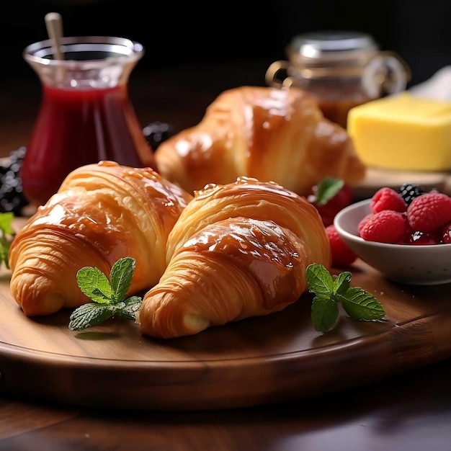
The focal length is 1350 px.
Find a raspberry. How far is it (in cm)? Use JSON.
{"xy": [385, 227], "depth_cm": 69.1}
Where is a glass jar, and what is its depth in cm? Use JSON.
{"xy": [81, 111], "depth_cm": 79.6}
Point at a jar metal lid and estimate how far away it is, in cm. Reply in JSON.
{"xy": [331, 44], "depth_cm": 97.6}
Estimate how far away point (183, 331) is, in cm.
63.9
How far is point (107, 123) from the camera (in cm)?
80.2
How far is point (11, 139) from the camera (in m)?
1.007
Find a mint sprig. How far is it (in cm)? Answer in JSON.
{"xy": [336, 295], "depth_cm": 65.5}
